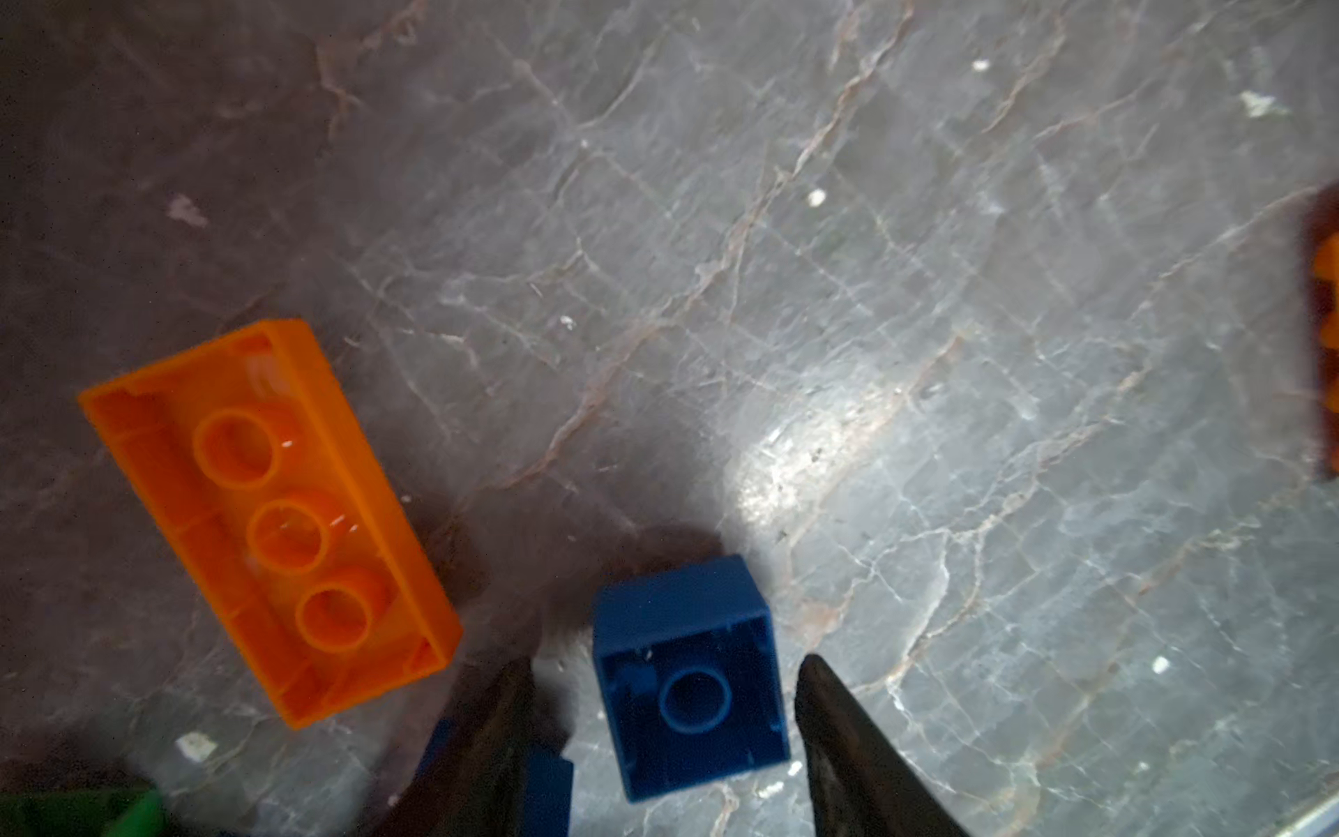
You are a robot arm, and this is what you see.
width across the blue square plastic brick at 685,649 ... 31 millimeters
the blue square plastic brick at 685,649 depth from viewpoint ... 88 millimeters
